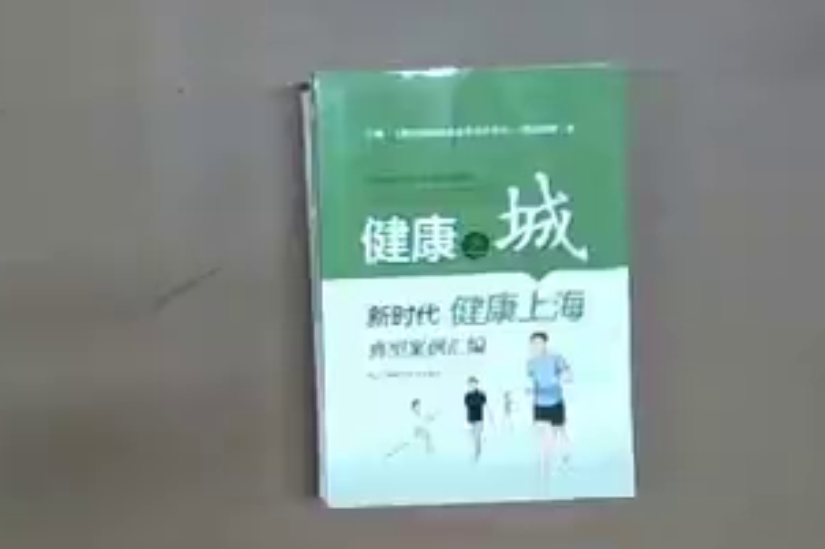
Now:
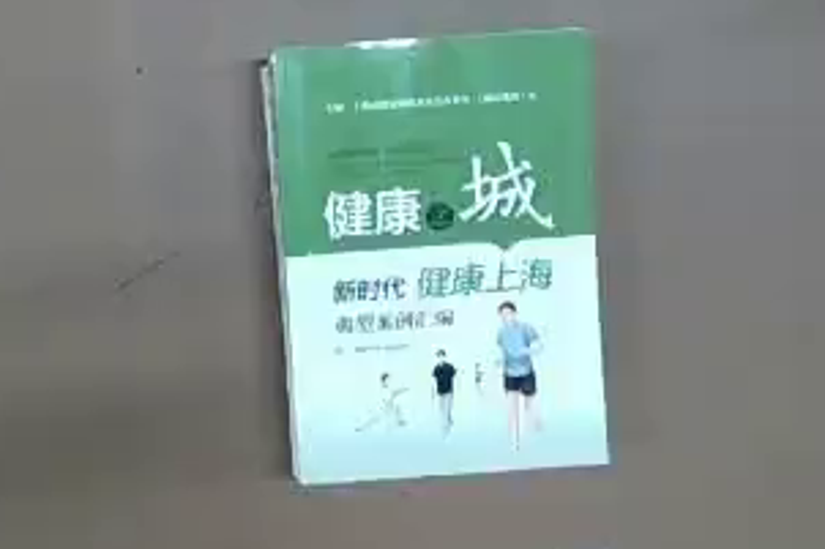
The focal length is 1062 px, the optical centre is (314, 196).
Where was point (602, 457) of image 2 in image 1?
[628, 489]
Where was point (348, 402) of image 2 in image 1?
[378, 427]
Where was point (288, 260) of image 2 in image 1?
[323, 283]
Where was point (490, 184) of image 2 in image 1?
[526, 214]
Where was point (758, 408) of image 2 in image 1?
[782, 445]
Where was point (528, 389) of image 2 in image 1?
[557, 419]
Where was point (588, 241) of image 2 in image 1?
[621, 274]
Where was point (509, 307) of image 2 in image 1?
[541, 337]
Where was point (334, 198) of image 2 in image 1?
[372, 223]
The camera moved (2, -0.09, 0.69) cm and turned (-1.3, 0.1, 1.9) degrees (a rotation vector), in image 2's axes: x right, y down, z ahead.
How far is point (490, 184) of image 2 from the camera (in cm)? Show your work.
Match in image 1: (526, 214)
Lens distortion: small
With the camera's turn undone = (526, 214) rotated by (1.3, -0.1, -1.9) degrees = (524, 183)
Parallax in x = 524 - 490 = 34 px
Pixels from centre = 524 - 314 = 210 px
Depth = (focal length * move right - pixels from centre * move ahead) / parallax = (1062 * 2 - 210 * 0.69) / 34 = (2124 - 144.9) / 34 = 1979.1 / 34 = 58.2 cm
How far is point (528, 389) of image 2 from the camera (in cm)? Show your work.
Match in image 1: (557, 419)
Lens distortion: small
With the camera's turn undone = (557, 419) rotated by (1.3, -0.1, -1.9) degrees = (561, 386)
Parallax in x = 561 - 528 = 33 px
Pixels from centre = 561 - 314 = 247 px
Depth = (focal length * move right - pixels from centre * move ahead) / parallax = (1062 * 2 - 247 * 0.69) / 33 = (2124 - 170.43) / 33 = 1953.57 / 33 = 59.2 cm
